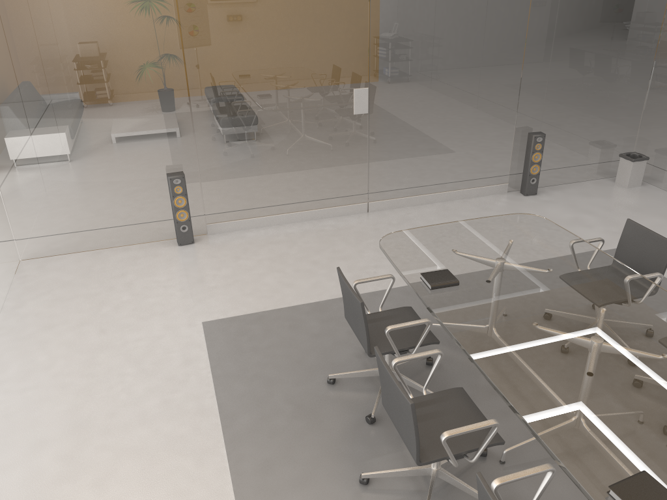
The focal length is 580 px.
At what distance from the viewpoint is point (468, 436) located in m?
2.74

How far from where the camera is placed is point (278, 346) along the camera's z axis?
411cm

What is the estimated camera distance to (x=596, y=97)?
648 cm

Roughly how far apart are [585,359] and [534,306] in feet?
1.60

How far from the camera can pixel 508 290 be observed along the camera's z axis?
335 cm

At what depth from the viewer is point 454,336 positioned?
296 centimetres

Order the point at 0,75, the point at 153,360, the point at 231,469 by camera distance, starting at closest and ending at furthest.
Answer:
the point at 231,469 < the point at 153,360 < the point at 0,75

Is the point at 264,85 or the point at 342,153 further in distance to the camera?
the point at 342,153

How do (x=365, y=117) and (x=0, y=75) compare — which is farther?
(x=365, y=117)

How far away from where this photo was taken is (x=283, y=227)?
592cm

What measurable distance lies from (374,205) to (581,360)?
366 centimetres

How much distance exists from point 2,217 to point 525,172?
17.3 ft

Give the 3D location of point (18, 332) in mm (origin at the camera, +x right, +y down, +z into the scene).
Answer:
(-2362, 618, 4332)

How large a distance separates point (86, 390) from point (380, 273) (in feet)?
8.19

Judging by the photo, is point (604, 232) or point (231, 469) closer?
point (231, 469)

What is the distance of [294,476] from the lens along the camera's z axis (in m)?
3.07

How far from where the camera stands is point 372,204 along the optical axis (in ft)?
20.3

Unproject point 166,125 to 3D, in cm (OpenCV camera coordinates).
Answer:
(-151, -112, 524)

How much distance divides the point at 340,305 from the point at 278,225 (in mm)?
1678

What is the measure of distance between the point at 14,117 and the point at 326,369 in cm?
339

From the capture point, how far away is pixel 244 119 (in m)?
5.41

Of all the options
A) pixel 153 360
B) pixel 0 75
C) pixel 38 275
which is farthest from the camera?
pixel 38 275

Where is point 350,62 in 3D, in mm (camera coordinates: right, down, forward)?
(164, -1775, 5475)
